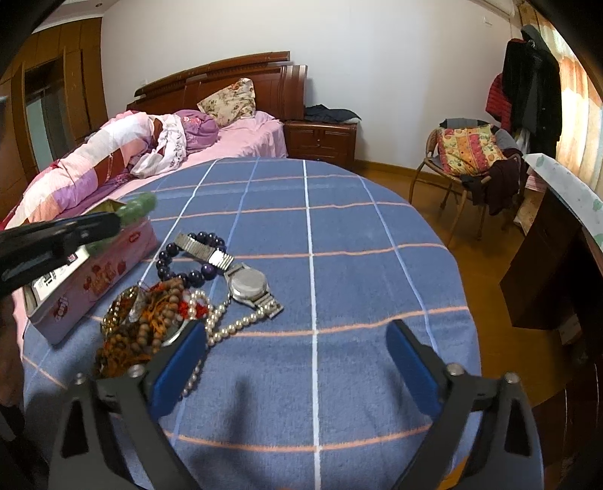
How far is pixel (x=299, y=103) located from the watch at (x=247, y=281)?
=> 173.8 cm
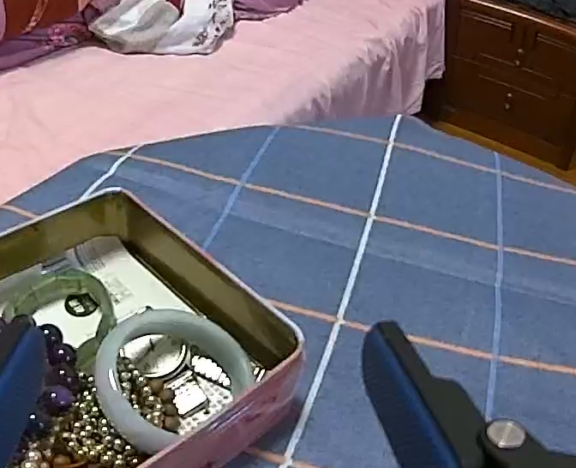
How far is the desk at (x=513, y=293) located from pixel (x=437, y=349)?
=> 7.1 cm
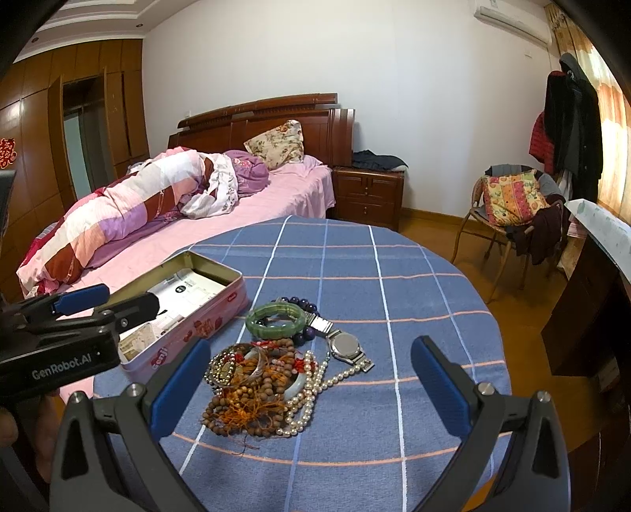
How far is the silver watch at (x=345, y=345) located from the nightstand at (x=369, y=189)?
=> 158.2 cm
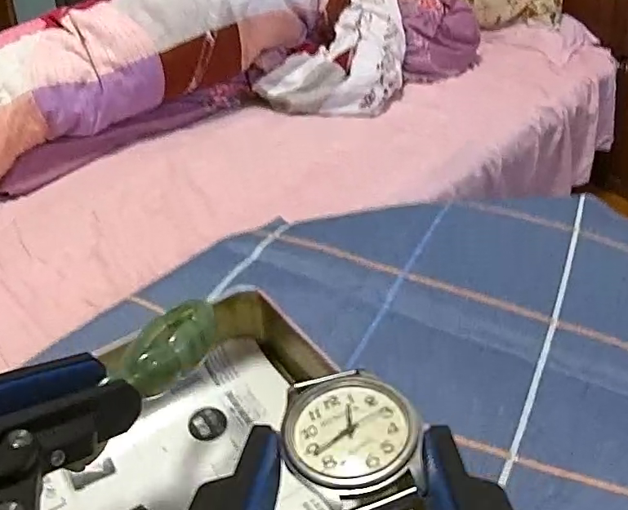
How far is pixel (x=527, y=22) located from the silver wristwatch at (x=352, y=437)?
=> 154.0 cm
